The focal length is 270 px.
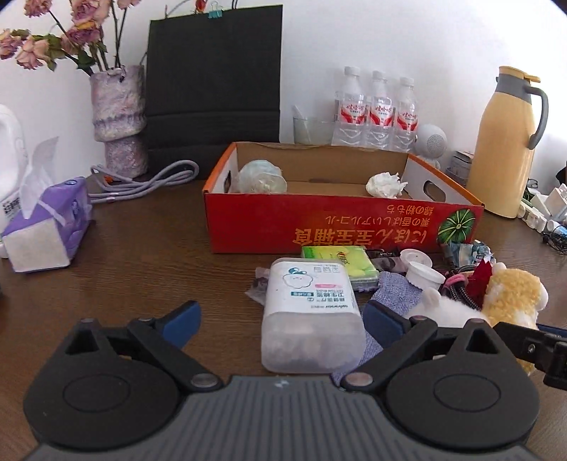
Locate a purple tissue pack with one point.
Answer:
(50,227)

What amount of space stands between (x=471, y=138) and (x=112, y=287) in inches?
31.88

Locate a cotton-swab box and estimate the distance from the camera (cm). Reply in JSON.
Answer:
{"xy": [312, 312], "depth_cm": 15.8}

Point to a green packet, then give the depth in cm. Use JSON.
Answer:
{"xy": [340, 264], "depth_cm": 20.5}

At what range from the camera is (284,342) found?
15.0 cm

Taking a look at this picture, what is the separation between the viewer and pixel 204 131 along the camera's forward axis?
43.5 cm

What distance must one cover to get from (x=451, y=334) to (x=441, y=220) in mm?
225

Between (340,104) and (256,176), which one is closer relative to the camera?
(256,176)

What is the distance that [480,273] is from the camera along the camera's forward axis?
19.9 cm

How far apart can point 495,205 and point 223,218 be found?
0.511m

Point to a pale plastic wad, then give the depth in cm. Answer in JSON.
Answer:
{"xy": [260, 177], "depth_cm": 34.4}

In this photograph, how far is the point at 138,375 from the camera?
55mm

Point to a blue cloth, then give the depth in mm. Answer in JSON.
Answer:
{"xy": [397, 294], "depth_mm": 212}

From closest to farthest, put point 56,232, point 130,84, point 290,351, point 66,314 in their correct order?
point 290,351 < point 66,314 < point 56,232 < point 130,84

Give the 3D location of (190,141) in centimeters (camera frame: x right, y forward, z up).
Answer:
(-16.8, 44.4, 17.7)

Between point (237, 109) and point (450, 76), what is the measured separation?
51.8cm

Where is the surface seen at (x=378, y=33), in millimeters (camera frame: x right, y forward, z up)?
(209, 420, 443)

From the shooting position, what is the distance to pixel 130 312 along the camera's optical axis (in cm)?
19.9

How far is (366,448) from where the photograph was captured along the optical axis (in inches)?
1.44

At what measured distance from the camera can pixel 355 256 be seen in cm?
24.8

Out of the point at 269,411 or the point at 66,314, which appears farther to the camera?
the point at 66,314

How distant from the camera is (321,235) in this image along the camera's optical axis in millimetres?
268

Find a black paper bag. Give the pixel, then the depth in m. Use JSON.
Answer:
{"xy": [213, 82], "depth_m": 0.390}
